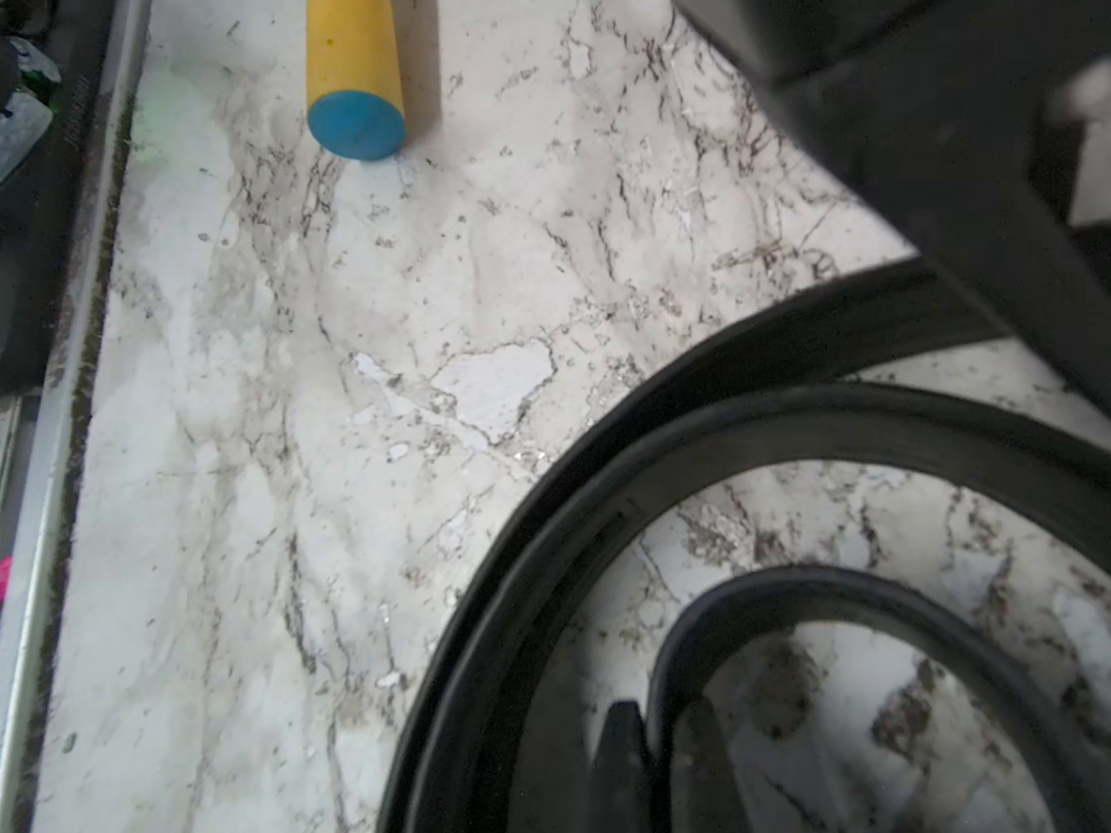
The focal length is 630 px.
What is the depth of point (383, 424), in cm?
15.5
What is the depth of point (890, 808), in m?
0.104
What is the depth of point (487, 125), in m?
0.184
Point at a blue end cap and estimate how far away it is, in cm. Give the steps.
Position in the image: (358, 126)
Edge pixels: (356, 90), (356, 159)
Apparent span = 159 − 90 = 69 px
Physical span ≈ 1.8 cm
Distance = focal length × physical span ÷ apparent span = 630 × 1.8 ÷ 69 = 16.4 cm
